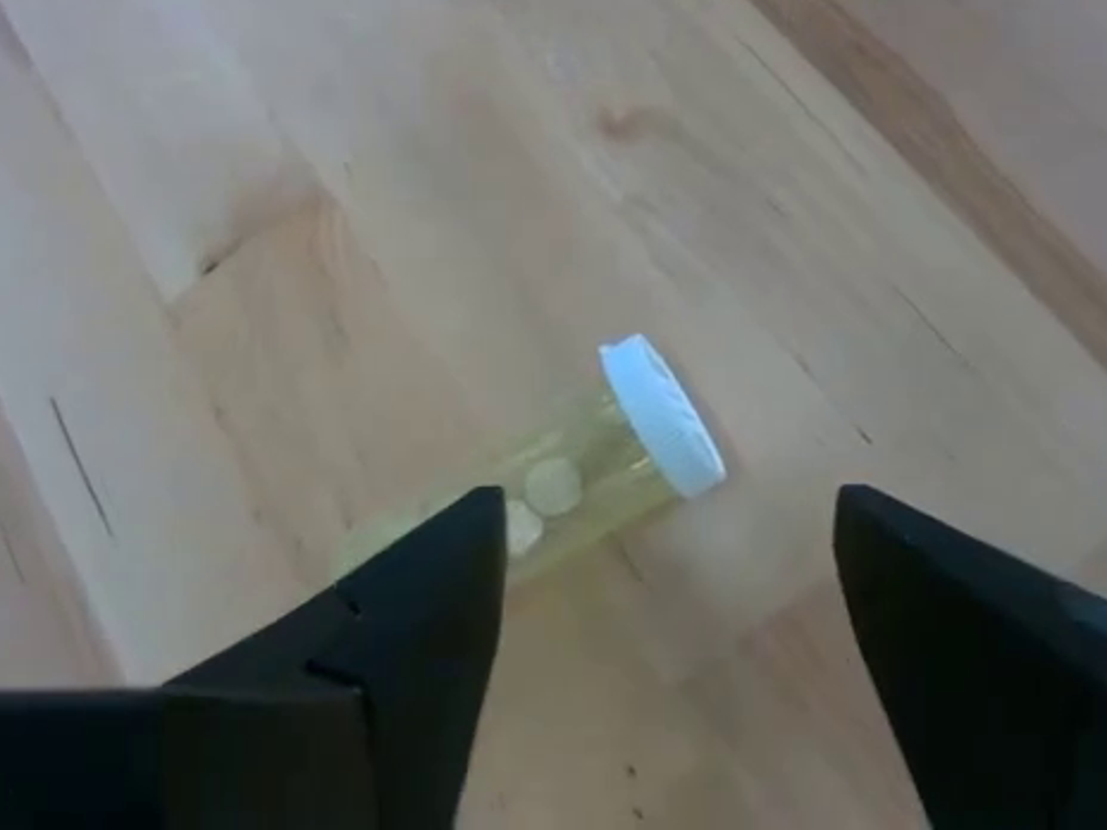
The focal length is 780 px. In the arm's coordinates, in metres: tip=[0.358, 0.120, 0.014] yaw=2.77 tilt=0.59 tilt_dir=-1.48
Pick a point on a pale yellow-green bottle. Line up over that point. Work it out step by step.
Pale yellow-green bottle: pixel (623, 459)
Spot straight below the gripper: (717, 522)
Gap right in the picture ≈ -0.016 m
Gap up in the picture ≈ 0.011 m
Picture right, in the arm's axes = (cos(yaw), sin(yaw)) = (cos(2.77), sin(2.77)) = (-0.932, 0.363)
Picture up, in the arm's axes = (-sin(yaw), cos(yaw)) = (-0.363, -0.932)
Move = gap right · picture right + gap up · picture up = -0.016 · (-0.932, 0.363) + 0.011 · (-0.363, -0.932) = (0.011, -0.016) m
New position = tip + move = (0.358, 0.120) + (0.011, -0.016) = (0.369, 0.104) m
Length of the move = √(0.011² + (-0.016)²) = 0.019 m
Lined up before moving (within 0.02 m)? 0.019 < 0.02, so yes
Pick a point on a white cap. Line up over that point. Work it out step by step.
White cap: pixel (645, 385)
Spot straight below the gripper: (717, 522)
Gap right in the picture ≈ -0.009 m
Gap up in the picture ≈ 0.021 m
Picture right, in the arm's axes = (cos(yaw), sin(yaw)) = (cos(2.77), sin(2.77)) = (-0.932, 0.363)
Picture up, in the arm's axes = (-sin(yaw), cos(yaw)) = (-0.363, -0.932)
Move = gap right · picture right + gap up · picture up = -0.009 · (-0.932, 0.363) + 0.021 · (-0.363, -0.932) = (0.001, -0.023) m
New position = tip + move = (0.358, 0.120) + (0.001, -0.023) = (0.359, 0.097) m
Length of the move = √(0.001² + (-0.023)²) = 0.023 m
Lined up before moving (within 0.02 m)? 0.023 ≥ 0.02, so no
